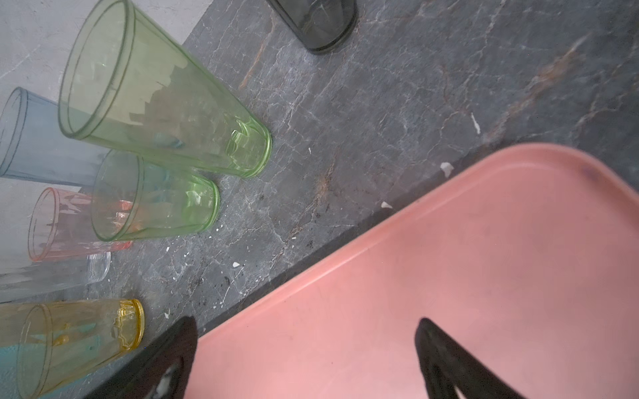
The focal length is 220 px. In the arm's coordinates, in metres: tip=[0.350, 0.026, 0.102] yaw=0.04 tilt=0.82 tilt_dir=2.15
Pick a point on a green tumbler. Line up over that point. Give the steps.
Green tumbler: at (145, 103)
Going straight down, the gripper lands at: (360, 292)
Error right in the image ≈ -0.085 m
Error up in the image ≈ 0.108 m
Image right, in the arm's axes = (cos(yaw), sin(yaw)) = (cos(0.04), sin(0.04)) = (0.999, 0.040)
Image up, in the arm's axes = (-sin(yaw), cos(yaw)) = (-0.040, 0.999)
Move = error right × image right + error up × image up = -0.085 × (0.999, 0.040) + 0.108 × (-0.040, 0.999) = (-0.089, 0.104) m
Goal = tip + move = (0.350, 0.026) + (-0.089, 0.104) = (0.261, 0.130) m
Distance to move = √((-0.089)² + 0.104²) = 0.137 m
Lined up to begin with (within 0.02 m)? 0.137 ≥ 0.02, so no
